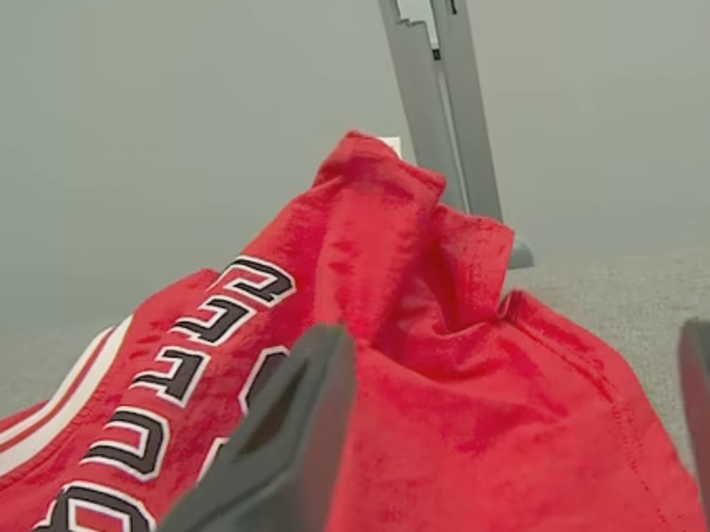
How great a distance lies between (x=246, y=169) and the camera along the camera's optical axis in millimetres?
832

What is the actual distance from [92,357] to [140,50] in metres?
0.476

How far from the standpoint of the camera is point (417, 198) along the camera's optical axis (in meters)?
0.376

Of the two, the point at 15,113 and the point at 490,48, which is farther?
the point at 15,113

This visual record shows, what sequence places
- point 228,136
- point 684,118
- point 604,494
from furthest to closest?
1. point 228,136
2. point 684,118
3. point 604,494

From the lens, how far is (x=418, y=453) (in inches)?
11.90

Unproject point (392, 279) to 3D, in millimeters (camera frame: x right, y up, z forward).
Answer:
(17, -6, 364)

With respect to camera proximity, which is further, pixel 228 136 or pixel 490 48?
pixel 228 136

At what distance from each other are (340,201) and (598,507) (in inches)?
7.78

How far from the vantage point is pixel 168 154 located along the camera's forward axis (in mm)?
840

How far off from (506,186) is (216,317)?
0.490 m

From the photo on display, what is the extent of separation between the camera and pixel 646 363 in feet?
1.122

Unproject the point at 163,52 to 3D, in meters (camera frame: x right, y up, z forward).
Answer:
(-0.173, 0.198, 0.797)

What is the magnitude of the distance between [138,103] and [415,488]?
626 mm

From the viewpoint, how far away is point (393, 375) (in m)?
0.323

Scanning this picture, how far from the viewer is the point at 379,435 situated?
30.0cm

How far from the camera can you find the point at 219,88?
800mm

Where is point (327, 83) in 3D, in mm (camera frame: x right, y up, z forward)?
(-23, 169, 778)

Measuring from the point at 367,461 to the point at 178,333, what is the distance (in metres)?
0.110

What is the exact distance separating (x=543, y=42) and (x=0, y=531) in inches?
22.88

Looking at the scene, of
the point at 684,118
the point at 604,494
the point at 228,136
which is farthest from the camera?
the point at 228,136

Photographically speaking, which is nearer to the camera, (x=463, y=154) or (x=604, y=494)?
(x=604, y=494)

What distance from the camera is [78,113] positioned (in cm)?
84.0
